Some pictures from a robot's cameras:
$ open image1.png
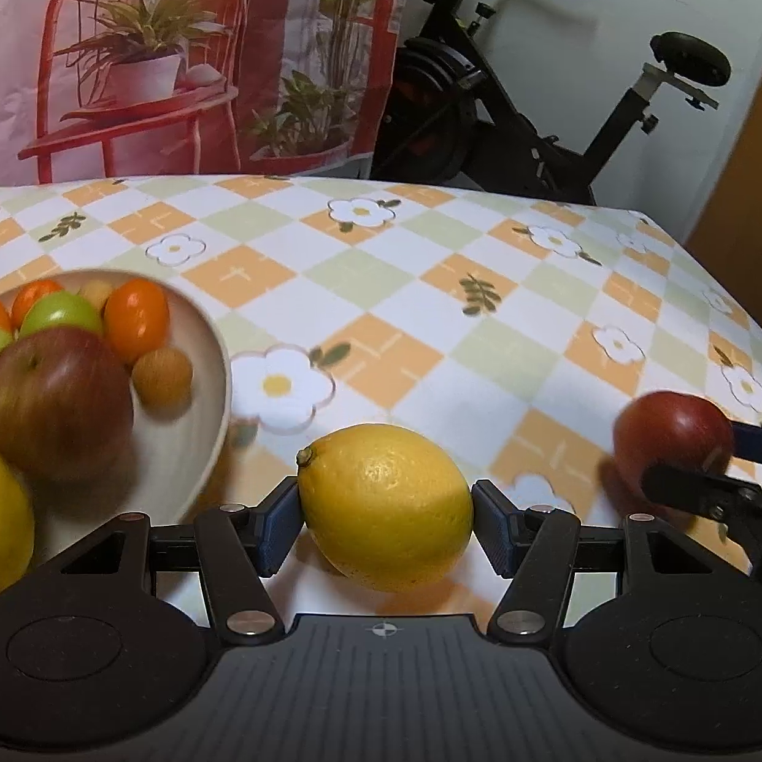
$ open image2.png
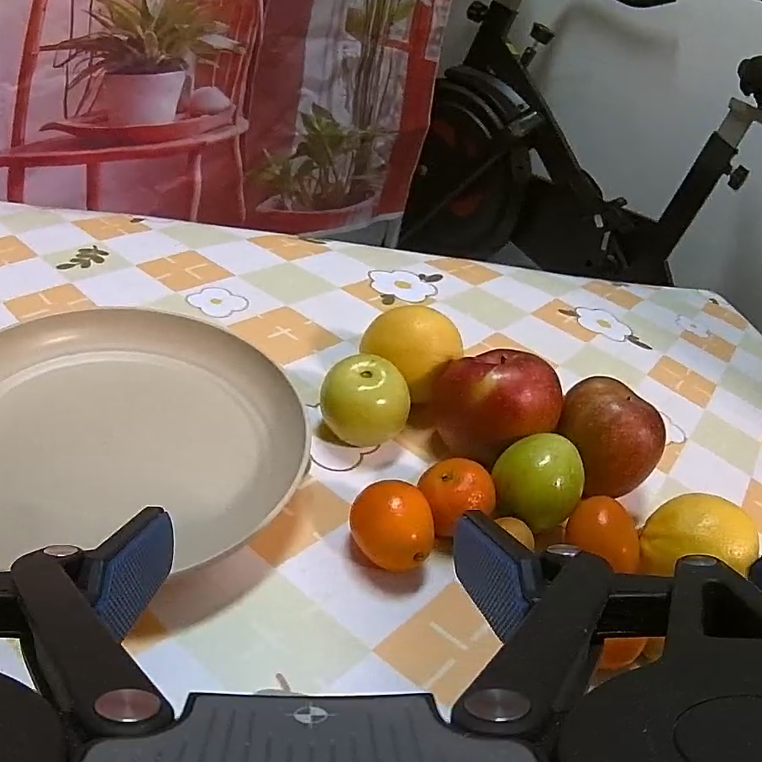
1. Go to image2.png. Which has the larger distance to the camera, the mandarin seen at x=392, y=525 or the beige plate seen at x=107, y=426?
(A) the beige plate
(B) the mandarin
(A)
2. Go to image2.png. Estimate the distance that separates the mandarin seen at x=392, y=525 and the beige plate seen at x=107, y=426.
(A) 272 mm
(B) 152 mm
(B)
